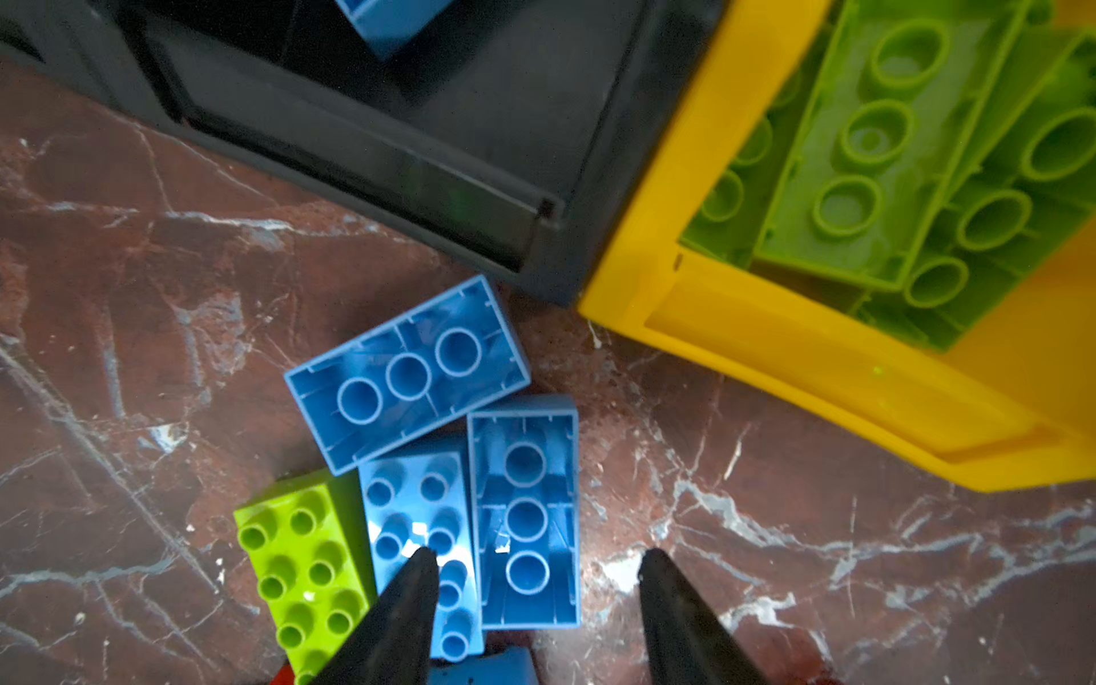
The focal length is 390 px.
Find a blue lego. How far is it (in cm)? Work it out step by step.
Pixel: (435, 362)
Edge pixels: (309, 427), (510, 326)
Apparent span = √((510 - 309)² + (427 - 326)²) = 225 px
True span ≈ 6.5 cm
Distance from the camera = focal length · true span / apparent span = 390 · 6.5 / 225 = 11.3 cm
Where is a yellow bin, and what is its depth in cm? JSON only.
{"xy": [987, 412], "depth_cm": 8.7}
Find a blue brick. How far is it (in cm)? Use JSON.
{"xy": [416, 481], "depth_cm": 11.8}
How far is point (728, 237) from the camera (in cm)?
11.1
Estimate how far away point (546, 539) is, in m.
0.12
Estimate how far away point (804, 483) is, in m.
0.14
